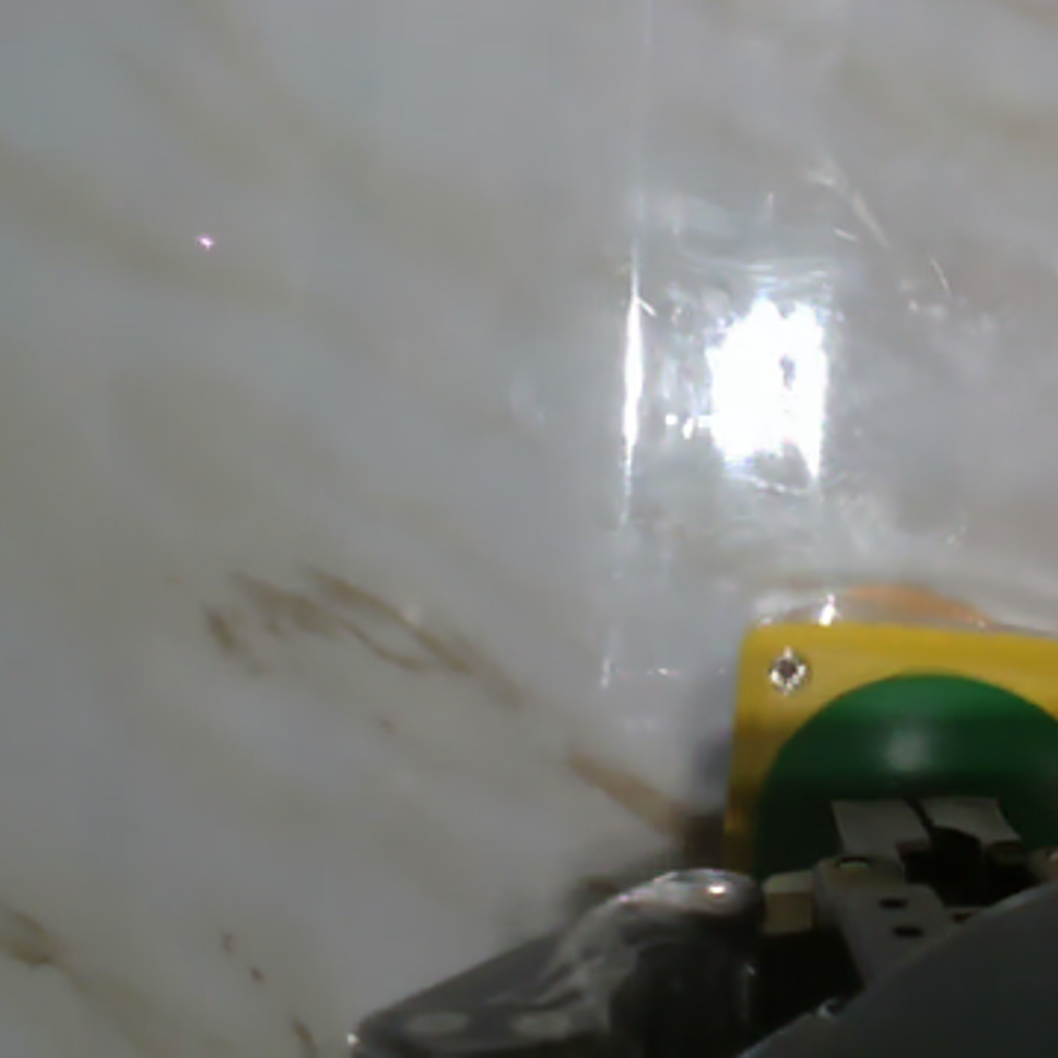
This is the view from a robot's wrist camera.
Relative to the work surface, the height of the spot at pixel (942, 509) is 0.0 centimeters.
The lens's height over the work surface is 30.3 centimeters.
